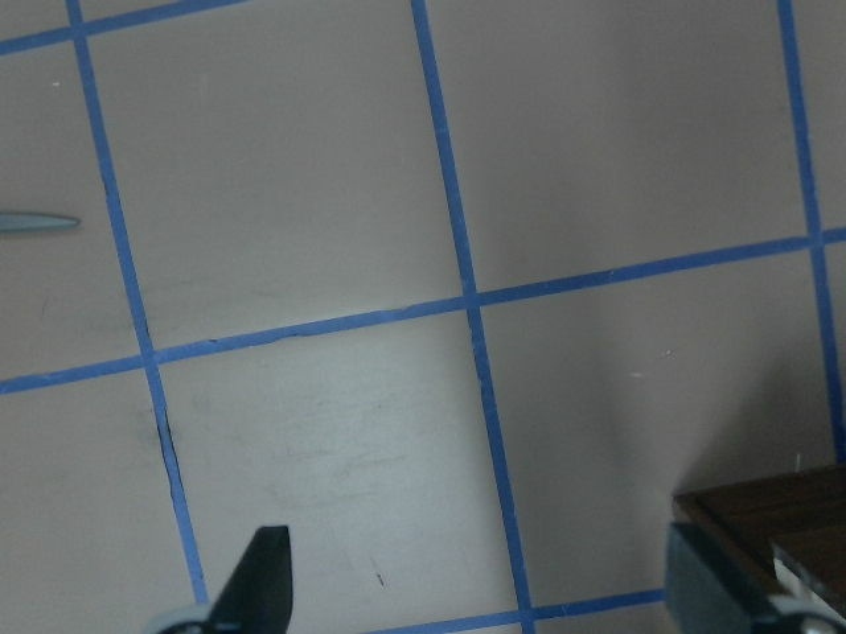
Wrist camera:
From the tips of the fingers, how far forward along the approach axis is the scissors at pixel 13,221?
Approximately 0.296 m

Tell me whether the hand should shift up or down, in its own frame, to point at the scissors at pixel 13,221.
Up

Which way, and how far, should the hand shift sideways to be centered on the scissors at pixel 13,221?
Left: 0.314 m

